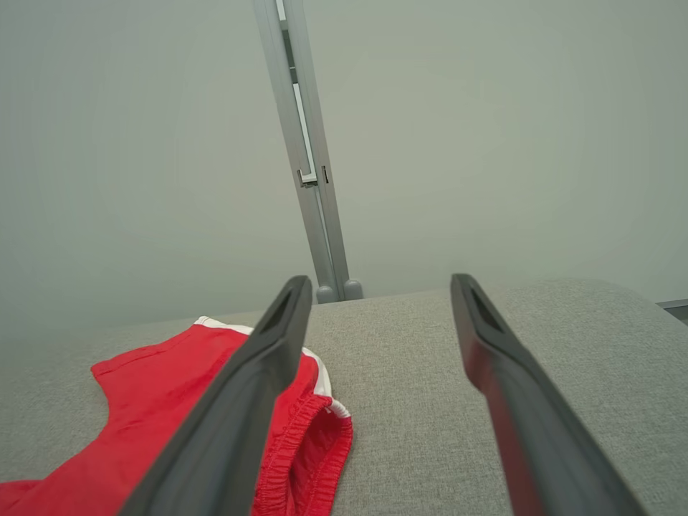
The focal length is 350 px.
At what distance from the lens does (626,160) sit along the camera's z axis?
587mm

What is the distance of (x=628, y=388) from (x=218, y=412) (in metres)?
0.326

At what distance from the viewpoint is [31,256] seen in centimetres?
69.9

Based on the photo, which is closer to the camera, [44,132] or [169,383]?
[169,383]

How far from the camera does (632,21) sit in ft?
1.586

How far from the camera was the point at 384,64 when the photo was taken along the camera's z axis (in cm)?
55.7

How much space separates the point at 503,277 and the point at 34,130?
2.957 feet

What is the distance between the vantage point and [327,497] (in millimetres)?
218

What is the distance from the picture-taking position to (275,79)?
573 mm

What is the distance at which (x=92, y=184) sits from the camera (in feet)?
2.117

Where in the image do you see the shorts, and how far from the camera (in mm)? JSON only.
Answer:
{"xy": [146, 401], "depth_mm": 308}

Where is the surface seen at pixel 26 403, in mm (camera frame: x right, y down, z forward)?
(-313, 143, 353)

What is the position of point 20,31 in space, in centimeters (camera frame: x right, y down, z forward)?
(-50.6, -35.5, 54.9)

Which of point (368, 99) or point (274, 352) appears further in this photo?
point (368, 99)

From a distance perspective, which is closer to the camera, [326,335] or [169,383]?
[169,383]

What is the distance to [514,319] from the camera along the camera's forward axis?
0.360 m

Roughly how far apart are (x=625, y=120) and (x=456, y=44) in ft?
1.038

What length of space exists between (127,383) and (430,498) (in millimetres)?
286
